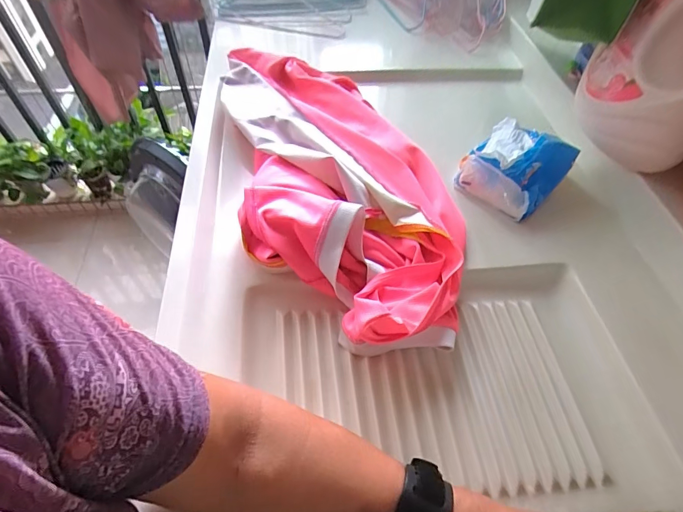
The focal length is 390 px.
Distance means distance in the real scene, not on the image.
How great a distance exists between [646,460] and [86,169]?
1.818 m

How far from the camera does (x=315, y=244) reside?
0.381m

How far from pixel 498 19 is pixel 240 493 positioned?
2.703 feet

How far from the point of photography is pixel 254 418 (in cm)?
26.9

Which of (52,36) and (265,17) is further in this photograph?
(52,36)

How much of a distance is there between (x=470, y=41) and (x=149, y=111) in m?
1.347

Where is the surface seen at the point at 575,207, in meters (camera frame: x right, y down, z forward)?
(0.296, -0.062, 0.499)

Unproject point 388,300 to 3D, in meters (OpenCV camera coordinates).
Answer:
(0.046, 0.045, 0.389)

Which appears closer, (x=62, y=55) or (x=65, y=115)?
(x=62, y=55)

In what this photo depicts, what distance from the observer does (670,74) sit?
0.419m

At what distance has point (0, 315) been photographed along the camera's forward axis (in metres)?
0.149

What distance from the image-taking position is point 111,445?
0.179 meters

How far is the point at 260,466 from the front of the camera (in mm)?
259

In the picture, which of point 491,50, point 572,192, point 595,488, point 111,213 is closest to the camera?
point 595,488

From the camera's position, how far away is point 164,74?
1437 millimetres

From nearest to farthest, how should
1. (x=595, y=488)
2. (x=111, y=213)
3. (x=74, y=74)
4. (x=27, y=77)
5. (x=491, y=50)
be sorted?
(x=595, y=488)
(x=491, y=50)
(x=74, y=74)
(x=27, y=77)
(x=111, y=213)

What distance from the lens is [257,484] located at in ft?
0.847

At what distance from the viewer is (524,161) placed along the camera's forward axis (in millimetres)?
462

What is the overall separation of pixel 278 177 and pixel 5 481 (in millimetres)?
352

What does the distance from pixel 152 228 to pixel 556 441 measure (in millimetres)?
1033

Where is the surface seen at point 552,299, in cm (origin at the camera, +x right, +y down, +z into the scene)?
(23.6, 4.9, 43.9)

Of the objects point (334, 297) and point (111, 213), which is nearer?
point (334, 297)

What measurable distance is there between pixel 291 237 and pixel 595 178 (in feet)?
1.276
